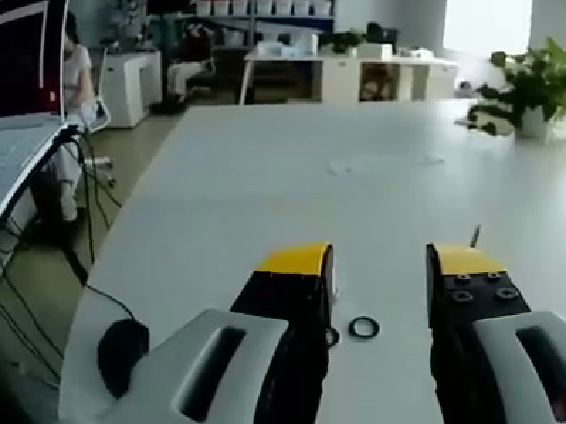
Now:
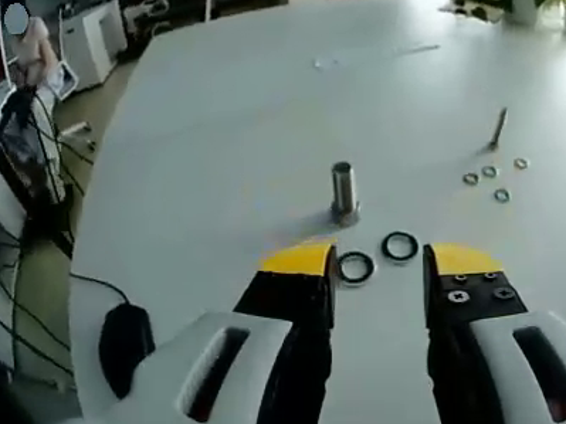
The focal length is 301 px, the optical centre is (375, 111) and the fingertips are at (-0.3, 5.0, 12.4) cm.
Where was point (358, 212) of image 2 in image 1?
[337, 296]
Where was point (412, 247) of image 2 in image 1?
[374, 328]
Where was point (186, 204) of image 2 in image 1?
[199, 263]
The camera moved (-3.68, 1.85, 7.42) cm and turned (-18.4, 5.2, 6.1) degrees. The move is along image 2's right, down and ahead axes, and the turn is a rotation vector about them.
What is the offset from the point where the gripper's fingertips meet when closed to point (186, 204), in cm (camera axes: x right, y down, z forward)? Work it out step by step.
In image 1: (199, 263)
Lens distortion: too large to triangulate
Depth ≈ 28.1 cm
Right of the camera ≈ -21.5 cm
Down from the camera ≈ 10.6 cm
From the fingertips = (right, down, depth) − fingertips = (-21.5, 10.6, 28.1) − (-0.3, 5.0, 12.4) = (-21.2, 5.6, 15.7) cm
Would the fingertips close on that exact spot? no
